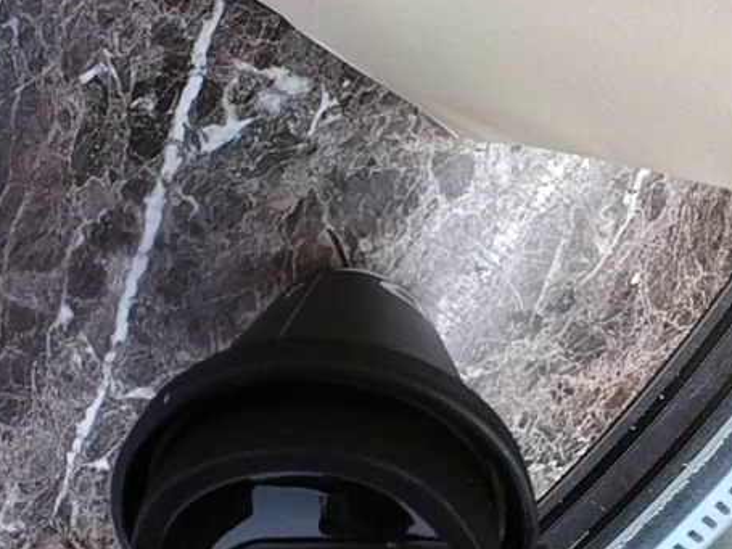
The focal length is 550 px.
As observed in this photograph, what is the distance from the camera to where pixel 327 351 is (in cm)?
8.6

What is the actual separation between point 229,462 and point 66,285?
15.7 centimetres

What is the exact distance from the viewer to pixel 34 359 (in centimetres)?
20.2

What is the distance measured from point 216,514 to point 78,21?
0.586 ft

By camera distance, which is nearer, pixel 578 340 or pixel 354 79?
pixel 354 79

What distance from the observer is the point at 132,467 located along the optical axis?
8.7 centimetres

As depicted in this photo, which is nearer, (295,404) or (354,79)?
(295,404)

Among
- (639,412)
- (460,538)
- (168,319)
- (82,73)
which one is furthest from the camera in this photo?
(639,412)

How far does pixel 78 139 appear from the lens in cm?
18.0

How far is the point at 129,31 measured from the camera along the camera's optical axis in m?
0.172

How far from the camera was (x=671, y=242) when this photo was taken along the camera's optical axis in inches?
8.04

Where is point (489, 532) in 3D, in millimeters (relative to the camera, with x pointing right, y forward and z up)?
(21, 82, -42)

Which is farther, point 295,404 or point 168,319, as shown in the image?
point 168,319

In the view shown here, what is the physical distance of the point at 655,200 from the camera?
0.199 meters

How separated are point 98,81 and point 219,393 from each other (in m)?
0.146

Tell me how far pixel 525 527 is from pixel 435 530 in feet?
0.070

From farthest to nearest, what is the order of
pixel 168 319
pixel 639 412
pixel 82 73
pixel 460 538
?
pixel 639 412 > pixel 168 319 > pixel 82 73 > pixel 460 538

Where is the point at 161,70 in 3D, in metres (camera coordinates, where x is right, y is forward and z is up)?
(-0.071, 0.176, 0.073)

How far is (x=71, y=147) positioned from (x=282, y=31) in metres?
0.088

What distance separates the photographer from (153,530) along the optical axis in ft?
0.255

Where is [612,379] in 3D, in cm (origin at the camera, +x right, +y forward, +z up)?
(10.6, 21.9, -4.4)

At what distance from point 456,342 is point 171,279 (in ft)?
0.362

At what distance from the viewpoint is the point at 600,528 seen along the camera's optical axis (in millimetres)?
242
